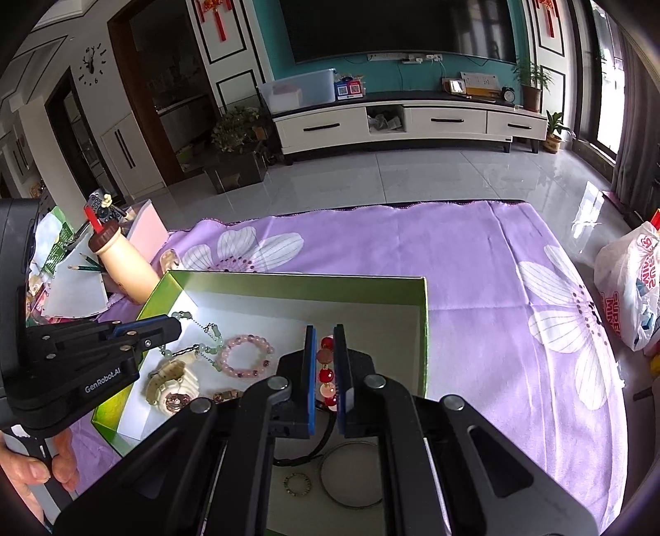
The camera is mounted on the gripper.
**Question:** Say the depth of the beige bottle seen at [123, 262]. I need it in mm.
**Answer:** 293

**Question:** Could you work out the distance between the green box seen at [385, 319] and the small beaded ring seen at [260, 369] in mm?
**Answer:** 130

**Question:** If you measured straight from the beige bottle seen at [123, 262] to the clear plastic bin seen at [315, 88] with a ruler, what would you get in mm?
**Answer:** 1504

